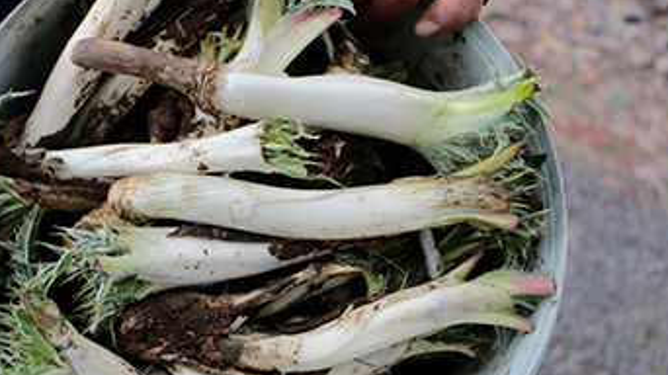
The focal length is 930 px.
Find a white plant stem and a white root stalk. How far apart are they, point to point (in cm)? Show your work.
White plant stem: pixel (315, 206), depth ≈ 39.5 cm
White root stalk: pixel (319, 94), depth ≈ 39.5 cm
Gap in the image plane ≈ 4.7 cm
Depth gap = 39.5 − 39.5 = 0.0 cm
Straight-line distance = √(gap in the image plane² + depth gap²) = √(4.7² + 0.0²) = 4.7 cm
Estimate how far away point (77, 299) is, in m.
0.41
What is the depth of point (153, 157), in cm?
40.1
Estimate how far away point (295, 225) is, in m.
0.40
